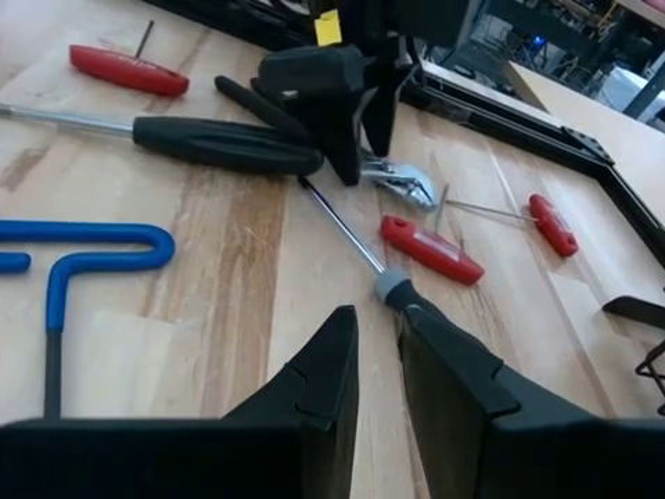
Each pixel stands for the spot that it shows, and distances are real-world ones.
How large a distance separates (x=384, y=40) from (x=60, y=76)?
0.22m

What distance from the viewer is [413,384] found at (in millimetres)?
91

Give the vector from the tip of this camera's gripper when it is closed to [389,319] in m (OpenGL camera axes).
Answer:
(0.021, -0.021, -0.147)

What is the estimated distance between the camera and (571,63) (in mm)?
2961

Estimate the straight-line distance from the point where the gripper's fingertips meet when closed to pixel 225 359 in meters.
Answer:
0.11

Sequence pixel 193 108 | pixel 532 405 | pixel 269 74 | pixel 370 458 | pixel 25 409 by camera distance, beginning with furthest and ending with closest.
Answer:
pixel 193 108 > pixel 269 74 > pixel 370 458 > pixel 25 409 > pixel 532 405

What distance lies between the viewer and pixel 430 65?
0.62 meters

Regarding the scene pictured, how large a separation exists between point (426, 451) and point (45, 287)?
0.582 ft

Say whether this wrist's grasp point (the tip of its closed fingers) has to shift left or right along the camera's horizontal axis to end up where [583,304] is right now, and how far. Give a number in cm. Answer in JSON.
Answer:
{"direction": "right", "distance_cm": 18.6}

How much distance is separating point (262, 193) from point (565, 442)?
0.26 metres

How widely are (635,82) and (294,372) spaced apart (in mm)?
3378

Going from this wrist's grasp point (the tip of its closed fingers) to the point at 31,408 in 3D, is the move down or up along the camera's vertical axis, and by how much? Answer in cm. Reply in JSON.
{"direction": "down", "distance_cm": 3.7}

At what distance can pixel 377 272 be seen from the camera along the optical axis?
0.28 metres

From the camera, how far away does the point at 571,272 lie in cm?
37.5

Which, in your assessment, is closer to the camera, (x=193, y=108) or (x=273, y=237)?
(x=273, y=237)

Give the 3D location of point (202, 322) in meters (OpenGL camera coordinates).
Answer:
(-0.060, -0.034, -0.209)

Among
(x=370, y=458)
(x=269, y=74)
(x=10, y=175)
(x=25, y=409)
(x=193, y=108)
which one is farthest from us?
(x=193, y=108)

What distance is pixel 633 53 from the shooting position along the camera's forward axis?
2.77 metres

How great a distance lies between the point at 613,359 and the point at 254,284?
0.849 feet

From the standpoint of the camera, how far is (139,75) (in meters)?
0.31

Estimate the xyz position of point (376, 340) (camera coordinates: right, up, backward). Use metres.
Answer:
(0.024, -0.049, -0.241)

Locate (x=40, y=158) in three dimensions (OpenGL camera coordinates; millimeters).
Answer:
(-156, 48, -240)

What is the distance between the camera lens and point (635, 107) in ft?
8.60

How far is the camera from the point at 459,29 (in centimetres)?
28.3

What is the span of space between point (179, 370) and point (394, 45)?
10.59 inches

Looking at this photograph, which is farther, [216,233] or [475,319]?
[475,319]
